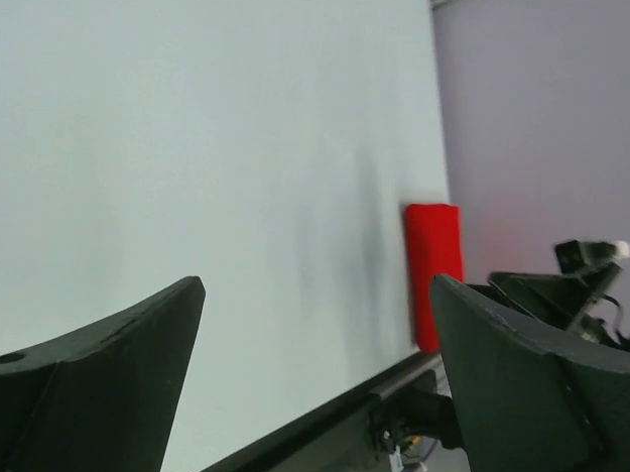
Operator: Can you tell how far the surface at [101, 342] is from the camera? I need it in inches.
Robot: 3.4 in.
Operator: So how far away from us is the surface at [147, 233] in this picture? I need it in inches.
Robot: 12.8 in.
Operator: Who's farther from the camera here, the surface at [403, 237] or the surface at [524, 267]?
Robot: The surface at [524, 267].
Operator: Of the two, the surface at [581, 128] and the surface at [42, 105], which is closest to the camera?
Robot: The surface at [42, 105].
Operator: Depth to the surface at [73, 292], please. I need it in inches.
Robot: 11.1 in.
